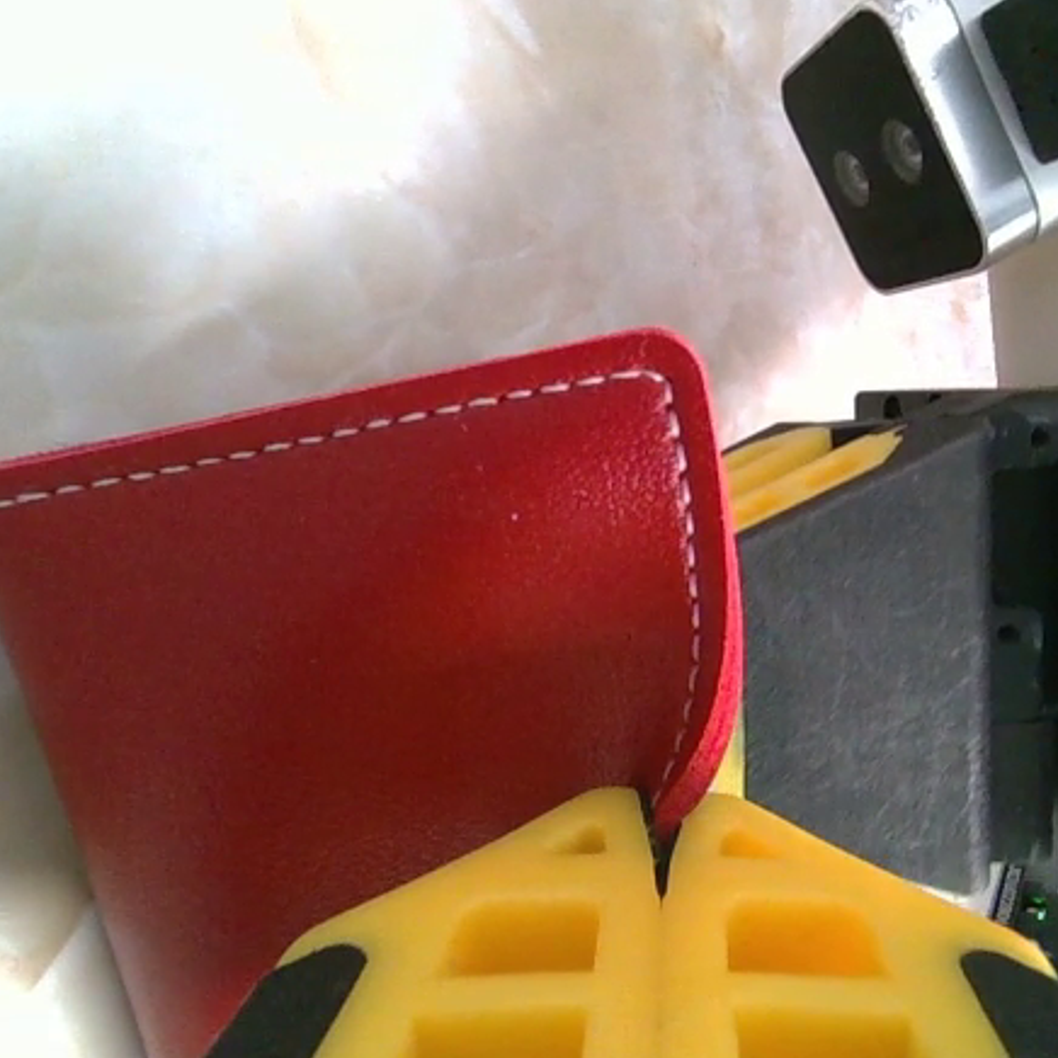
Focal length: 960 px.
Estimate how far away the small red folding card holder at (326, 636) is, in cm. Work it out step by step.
Physical span ≈ 7.0 cm
Opposite edges: (56, 778), (731, 538)
Apparent span = √((731 − 56)² + (778 − 538)²) = 716 px
Depth = focal length × physical span ÷ apparent span = 960 × 7.0 ÷ 716 = 9.4 cm
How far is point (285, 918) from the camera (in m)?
0.094
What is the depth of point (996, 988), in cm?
5.9
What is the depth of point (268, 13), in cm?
12.4
